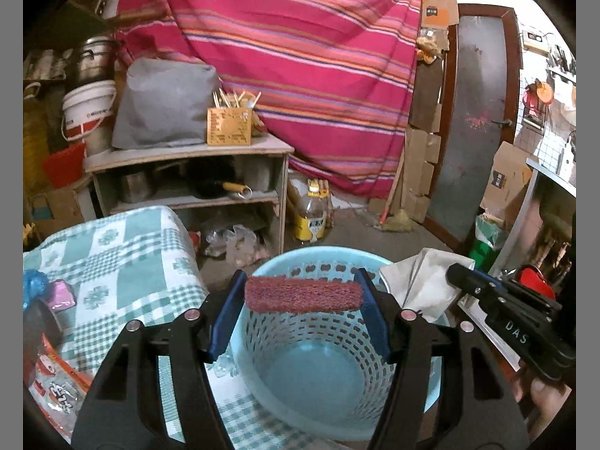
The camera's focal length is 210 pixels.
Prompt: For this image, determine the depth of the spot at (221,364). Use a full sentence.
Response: The distance between the lens and the spot at (221,364) is 151 millimetres.

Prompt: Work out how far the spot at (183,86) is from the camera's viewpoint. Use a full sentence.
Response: The camera is separated from the spot at (183,86) by 542 millimetres.

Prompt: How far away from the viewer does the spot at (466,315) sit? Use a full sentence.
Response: The camera sees the spot at (466,315) at a depth of 696 millimetres.

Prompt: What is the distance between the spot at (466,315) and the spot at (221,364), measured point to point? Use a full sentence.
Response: The 3D distance between the spot at (466,315) and the spot at (221,364) comes to 1059 millimetres.

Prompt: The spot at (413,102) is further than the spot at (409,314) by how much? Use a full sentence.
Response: Taking the spot at (409,314) as the reference, the spot at (413,102) is farther away by 1178 millimetres.

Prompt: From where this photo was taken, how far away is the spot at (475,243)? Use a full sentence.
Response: The z-distance from the camera to the spot at (475,243) is 764 millimetres.

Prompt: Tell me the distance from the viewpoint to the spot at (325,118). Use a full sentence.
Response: The camera is separated from the spot at (325,118) by 1039 millimetres.

